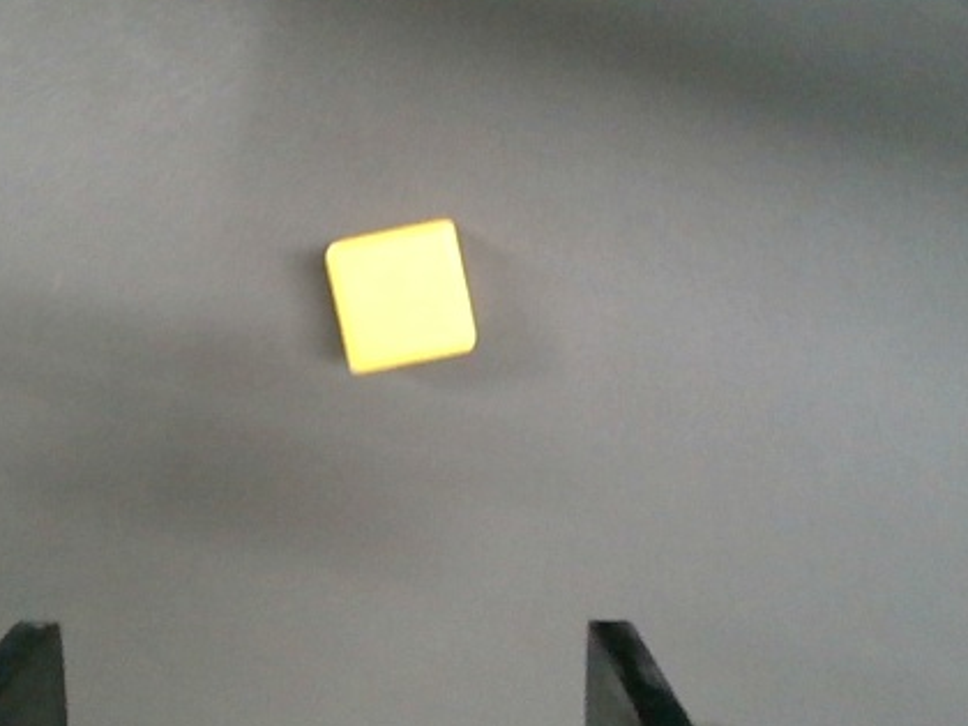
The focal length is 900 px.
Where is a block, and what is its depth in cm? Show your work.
Location: (397, 277)
Edges: (388, 231), (414, 362)
Size in the image = √((414 - 388)² + (362 - 231)²) = 134 px
True size ≈ 5.1 cm
Distance from the camera = focal length · true size / size in the image = 900 · 5.1 / 134 = 34.3 cm
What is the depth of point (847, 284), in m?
0.382
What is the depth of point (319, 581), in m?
0.414
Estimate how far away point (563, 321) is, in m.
0.390
